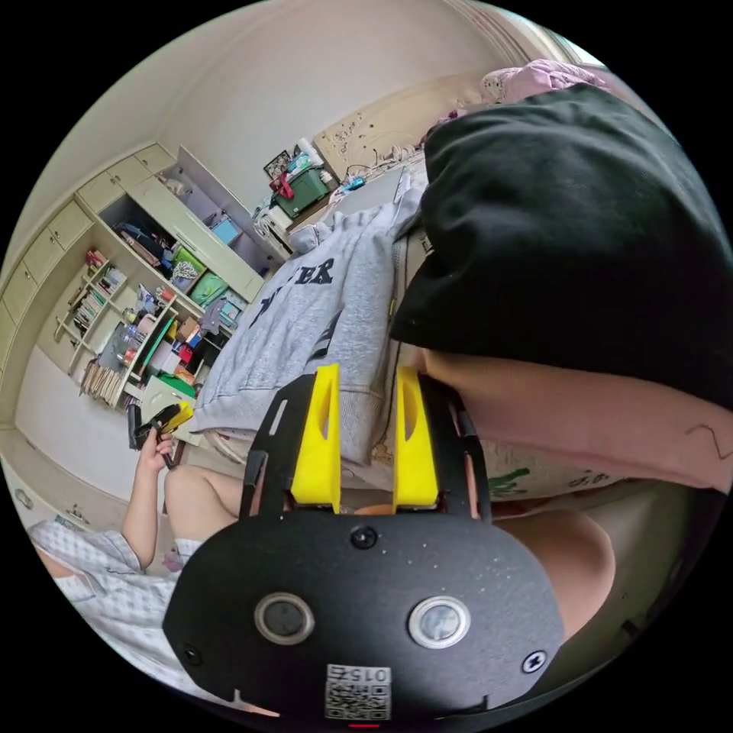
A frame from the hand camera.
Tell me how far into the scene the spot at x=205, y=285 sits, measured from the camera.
2346 millimetres.
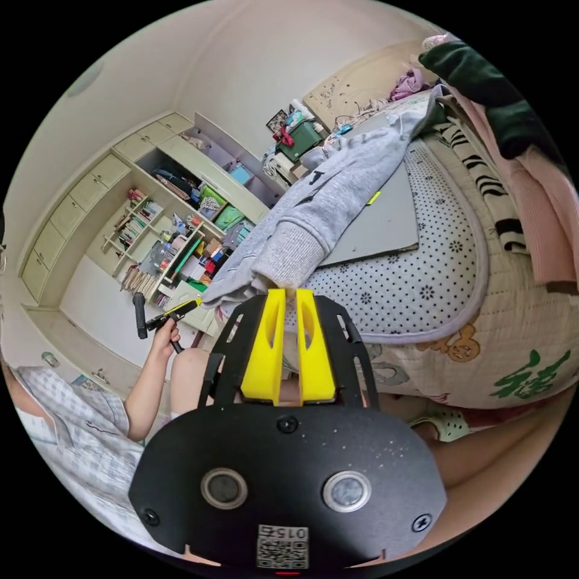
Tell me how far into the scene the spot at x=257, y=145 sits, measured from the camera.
2484 millimetres.
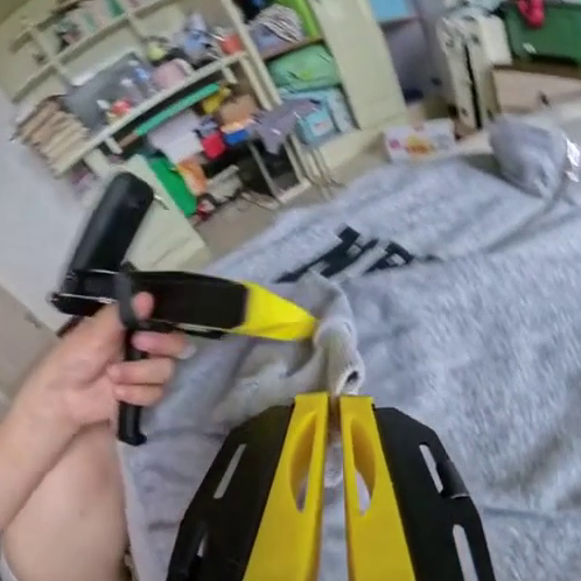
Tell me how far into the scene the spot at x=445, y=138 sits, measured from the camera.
2104 millimetres.
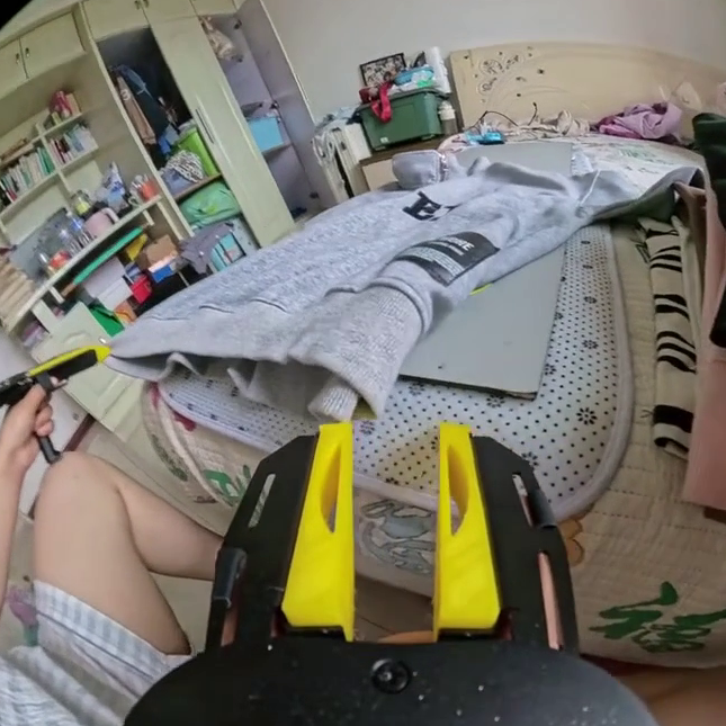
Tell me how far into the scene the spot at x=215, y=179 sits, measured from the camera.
2584 millimetres.
